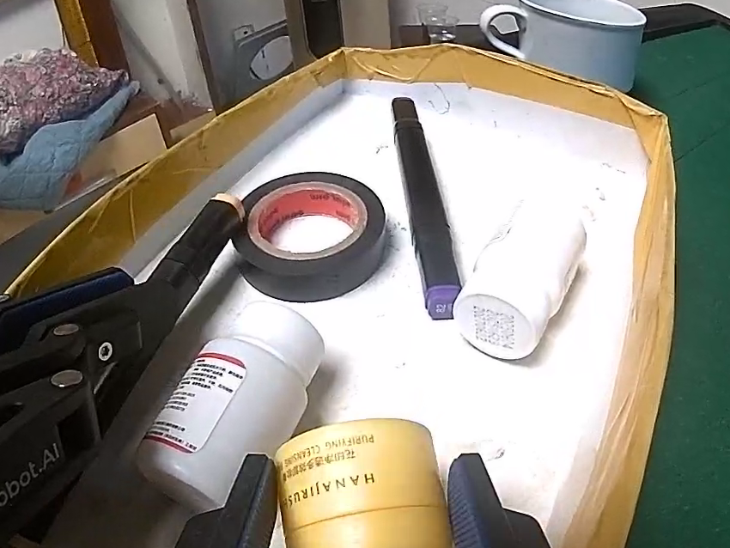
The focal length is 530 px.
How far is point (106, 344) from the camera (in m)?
0.129
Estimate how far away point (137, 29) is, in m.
1.426
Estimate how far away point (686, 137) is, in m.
0.267
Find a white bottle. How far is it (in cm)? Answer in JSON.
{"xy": [521, 277], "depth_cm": 16.0}
